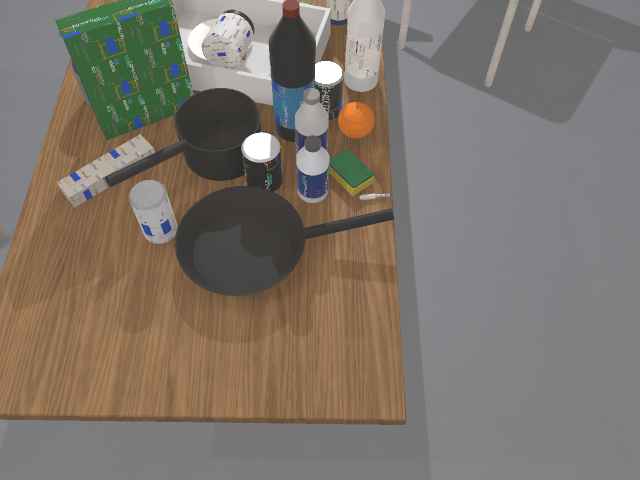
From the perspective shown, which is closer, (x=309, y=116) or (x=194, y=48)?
(x=309, y=116)

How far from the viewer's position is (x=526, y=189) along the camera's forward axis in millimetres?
2138

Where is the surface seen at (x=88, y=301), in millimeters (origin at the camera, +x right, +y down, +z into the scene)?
(-419, 111, 1135)

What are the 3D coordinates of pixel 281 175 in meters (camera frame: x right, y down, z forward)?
(-0.077, -0.129, 1.253)

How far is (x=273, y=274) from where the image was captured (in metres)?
1.163

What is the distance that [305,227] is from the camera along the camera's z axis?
1177 mm

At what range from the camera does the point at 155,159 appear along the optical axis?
1177 mm

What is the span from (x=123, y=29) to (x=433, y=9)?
1.801 metres

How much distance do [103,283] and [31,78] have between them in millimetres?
1592

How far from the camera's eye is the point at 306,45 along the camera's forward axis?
44.95 inches

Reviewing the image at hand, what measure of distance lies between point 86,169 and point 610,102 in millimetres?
1948

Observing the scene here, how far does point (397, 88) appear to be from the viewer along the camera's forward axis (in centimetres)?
238.8

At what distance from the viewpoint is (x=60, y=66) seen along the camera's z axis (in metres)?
2.436

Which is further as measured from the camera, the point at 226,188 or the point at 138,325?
the point at 226,188

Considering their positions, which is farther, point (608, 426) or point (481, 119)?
point (481, 119)

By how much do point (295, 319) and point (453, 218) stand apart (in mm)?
1090

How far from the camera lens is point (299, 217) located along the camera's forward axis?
3.876ft

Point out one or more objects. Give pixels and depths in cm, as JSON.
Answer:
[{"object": "bottle", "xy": [290, 67], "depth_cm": 116.3}]
